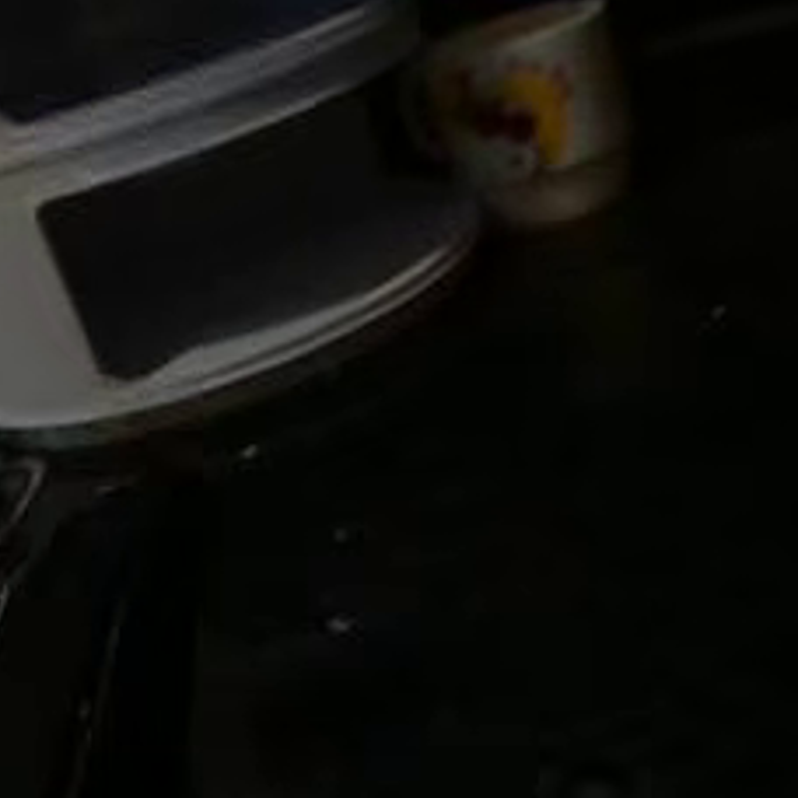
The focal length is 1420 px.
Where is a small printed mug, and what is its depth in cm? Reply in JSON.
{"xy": [523, 99], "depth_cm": 58.2}
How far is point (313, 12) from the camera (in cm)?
53.2
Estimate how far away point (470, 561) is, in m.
0.356
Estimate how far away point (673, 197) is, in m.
0.576
